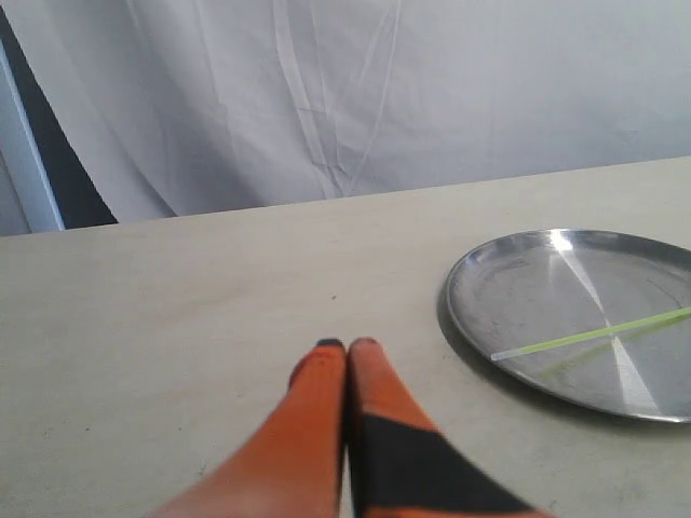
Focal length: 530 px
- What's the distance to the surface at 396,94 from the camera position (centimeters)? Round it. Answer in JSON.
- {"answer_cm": 82}
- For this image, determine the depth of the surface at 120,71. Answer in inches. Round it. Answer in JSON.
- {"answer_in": 32}
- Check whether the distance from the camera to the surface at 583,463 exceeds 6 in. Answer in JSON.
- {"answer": true}
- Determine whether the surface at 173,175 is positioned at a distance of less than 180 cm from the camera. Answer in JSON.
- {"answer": true}
